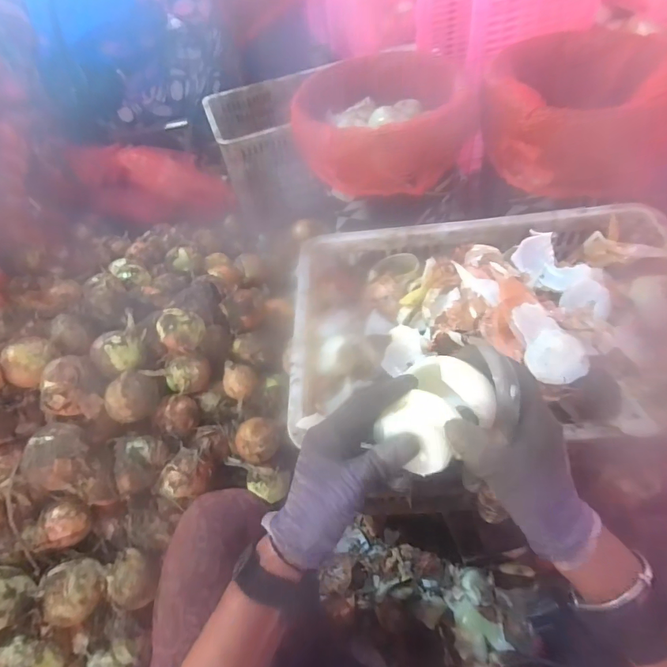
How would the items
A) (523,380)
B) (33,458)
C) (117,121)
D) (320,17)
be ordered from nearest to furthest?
(523,380) → (33,458) → (117,121) → (320,17)

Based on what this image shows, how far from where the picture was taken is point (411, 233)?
2.099ft

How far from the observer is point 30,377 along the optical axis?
0.69m

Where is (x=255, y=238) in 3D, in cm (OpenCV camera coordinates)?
(-24.5, -30.1, 132.1)

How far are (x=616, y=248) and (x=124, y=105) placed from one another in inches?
57.75

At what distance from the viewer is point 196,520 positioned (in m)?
0.40

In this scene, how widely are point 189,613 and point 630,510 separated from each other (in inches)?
18.93

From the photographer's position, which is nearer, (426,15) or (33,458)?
(33,458)

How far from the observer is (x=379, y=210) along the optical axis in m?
0.76

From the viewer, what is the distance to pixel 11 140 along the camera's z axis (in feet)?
4.15

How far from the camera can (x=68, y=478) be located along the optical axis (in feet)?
2.13

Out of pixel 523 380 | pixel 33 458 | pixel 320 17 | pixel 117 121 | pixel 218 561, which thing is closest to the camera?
pixel 523 380

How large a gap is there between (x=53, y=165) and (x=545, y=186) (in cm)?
136.2

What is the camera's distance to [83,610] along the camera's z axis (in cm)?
65.3

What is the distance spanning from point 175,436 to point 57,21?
1.33 metres

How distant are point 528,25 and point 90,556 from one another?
1.37m

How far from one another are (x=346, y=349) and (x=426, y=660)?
0.50 metres

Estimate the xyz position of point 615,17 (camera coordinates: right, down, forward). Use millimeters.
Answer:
(727, -814, 1037)

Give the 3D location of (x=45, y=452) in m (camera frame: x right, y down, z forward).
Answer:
(-0.430, 0.178, 0.633)

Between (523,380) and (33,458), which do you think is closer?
(523,380)

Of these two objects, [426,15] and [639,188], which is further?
[426,15]

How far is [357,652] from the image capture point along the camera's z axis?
0.65 metres

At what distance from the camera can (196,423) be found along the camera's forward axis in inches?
29.57
